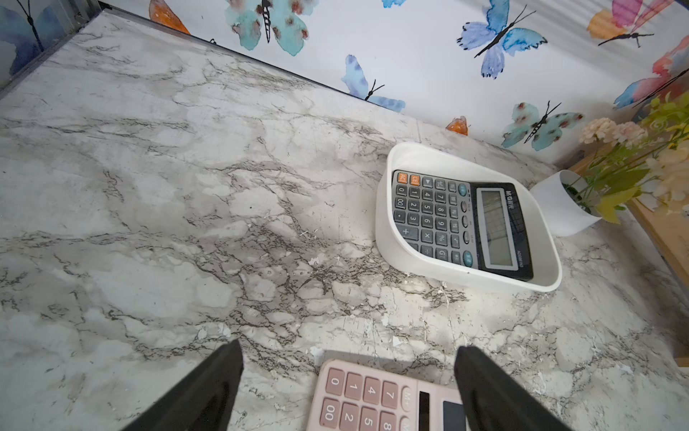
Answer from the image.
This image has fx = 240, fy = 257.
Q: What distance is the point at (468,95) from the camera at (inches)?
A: Somewhere near 18.3 in.
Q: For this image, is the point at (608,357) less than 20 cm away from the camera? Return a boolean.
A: False
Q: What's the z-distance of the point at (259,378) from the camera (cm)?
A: 21.4 cm or so.
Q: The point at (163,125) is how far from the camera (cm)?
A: It's about 29.6 cm away.
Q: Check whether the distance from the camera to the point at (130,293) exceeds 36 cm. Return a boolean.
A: False
